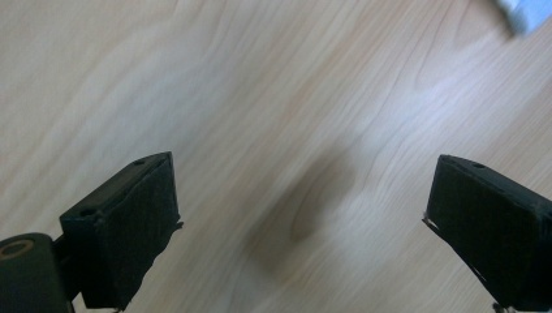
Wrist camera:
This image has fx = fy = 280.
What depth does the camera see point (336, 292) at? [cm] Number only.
14.8
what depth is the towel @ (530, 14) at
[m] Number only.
0.132
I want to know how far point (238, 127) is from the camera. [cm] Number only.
14.3
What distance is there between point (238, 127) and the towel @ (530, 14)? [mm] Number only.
148
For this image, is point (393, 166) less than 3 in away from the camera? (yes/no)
No.
